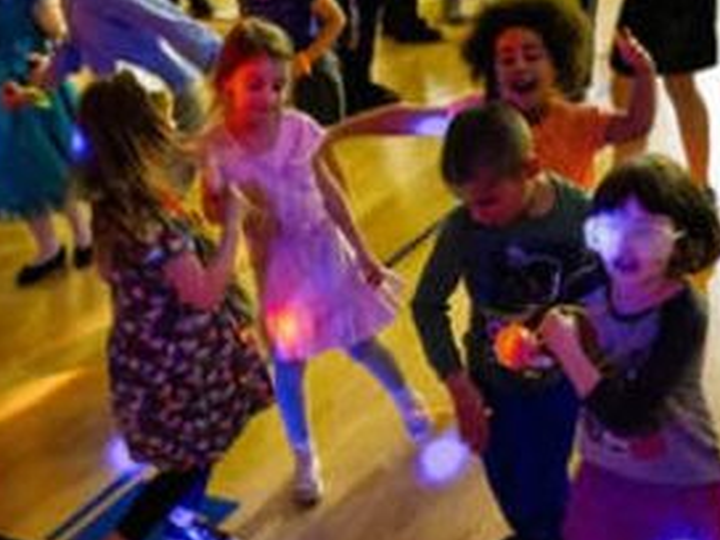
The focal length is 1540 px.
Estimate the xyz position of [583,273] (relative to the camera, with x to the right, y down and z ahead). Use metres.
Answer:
(0.43, 0.01, 2.96)

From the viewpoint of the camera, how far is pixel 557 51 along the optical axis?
345 cm

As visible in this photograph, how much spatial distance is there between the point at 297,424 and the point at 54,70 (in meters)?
1.42

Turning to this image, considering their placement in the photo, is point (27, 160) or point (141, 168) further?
point (27, 160)

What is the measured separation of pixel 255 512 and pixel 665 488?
5.20 ft

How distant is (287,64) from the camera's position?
3.77 m

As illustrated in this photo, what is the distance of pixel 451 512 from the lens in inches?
156

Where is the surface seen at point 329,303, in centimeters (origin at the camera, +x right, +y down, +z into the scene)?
(-8, 8, 392)

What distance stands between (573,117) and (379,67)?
359cm

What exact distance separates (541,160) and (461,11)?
4.20 meters

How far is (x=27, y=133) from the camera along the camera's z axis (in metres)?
5.23

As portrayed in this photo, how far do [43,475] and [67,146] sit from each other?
1.33 metres

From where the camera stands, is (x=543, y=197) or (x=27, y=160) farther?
(x=27, y=160)

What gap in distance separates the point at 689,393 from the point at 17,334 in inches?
119

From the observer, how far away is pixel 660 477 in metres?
2.75

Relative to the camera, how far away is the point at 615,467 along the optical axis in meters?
2.79

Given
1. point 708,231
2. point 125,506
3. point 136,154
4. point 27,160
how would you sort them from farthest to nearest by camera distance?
point 27,160 → point 125,506 → point 136,154 → point 708,231

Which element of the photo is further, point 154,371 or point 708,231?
point 154,371

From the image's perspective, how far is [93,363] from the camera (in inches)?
196

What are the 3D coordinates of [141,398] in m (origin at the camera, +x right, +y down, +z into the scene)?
(-0.49, 0.29, 3.55)

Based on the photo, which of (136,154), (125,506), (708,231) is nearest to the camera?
(708,231)

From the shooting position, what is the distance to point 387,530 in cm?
392

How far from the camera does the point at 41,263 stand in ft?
18.2
